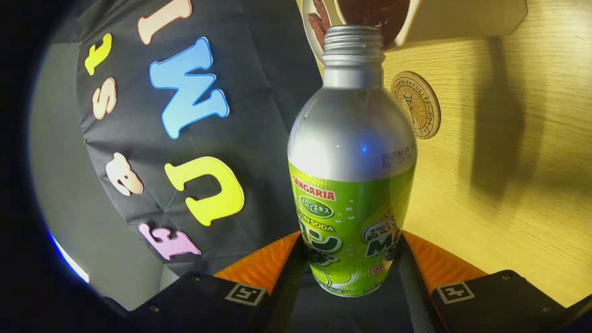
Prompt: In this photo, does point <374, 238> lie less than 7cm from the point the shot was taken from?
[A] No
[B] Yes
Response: A

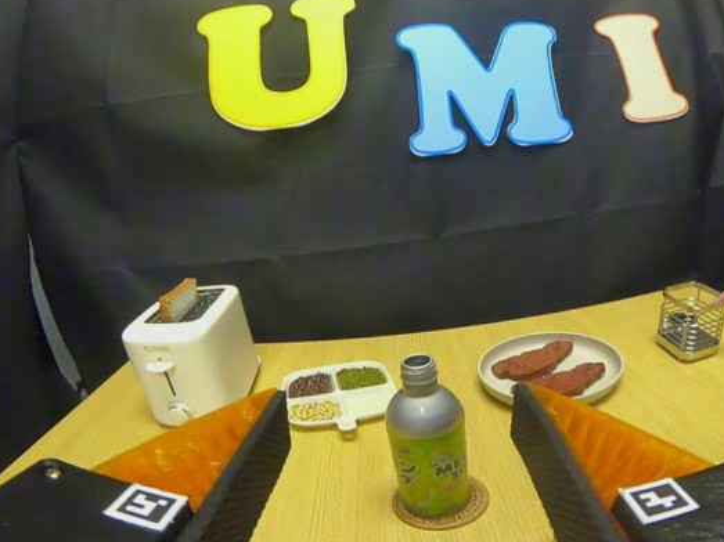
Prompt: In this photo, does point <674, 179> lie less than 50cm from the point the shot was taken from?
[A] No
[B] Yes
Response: A

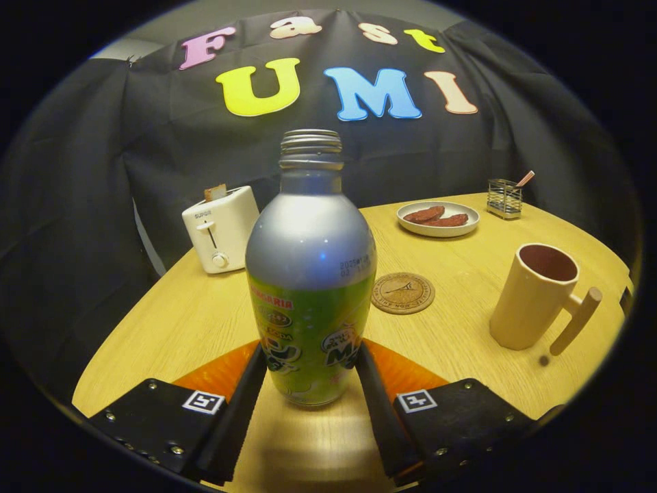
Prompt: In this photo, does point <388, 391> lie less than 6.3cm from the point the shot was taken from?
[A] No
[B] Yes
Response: A

